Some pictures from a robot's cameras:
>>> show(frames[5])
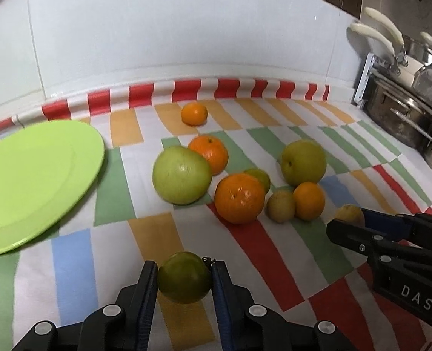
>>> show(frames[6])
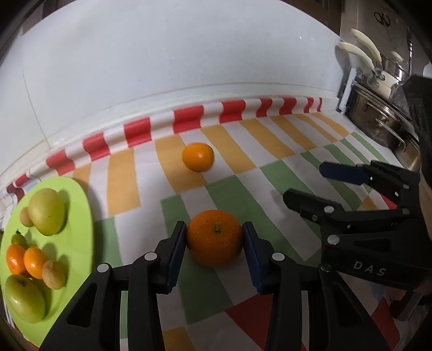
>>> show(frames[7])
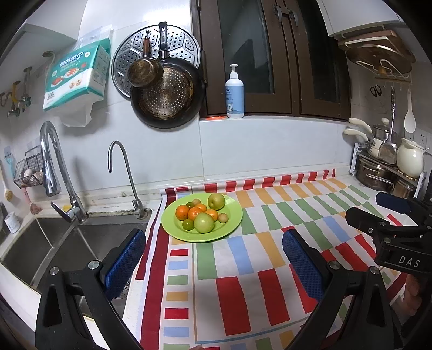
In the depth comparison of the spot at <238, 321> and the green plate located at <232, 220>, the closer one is the spot at <238, 321>.
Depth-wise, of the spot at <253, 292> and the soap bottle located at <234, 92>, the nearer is the spot at <253, 292>.
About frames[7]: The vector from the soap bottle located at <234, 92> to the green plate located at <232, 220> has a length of 38.6 cm.
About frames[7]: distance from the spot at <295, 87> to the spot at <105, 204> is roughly 88.6 cm
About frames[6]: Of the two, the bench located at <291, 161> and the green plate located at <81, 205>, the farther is the bench.
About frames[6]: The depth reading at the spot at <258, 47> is 20.0 cm.
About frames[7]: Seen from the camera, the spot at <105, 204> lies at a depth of 55.1 cm.
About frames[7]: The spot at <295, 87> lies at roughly 53.0 cm from the camera.
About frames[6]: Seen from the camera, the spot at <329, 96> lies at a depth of 34.5 cm.
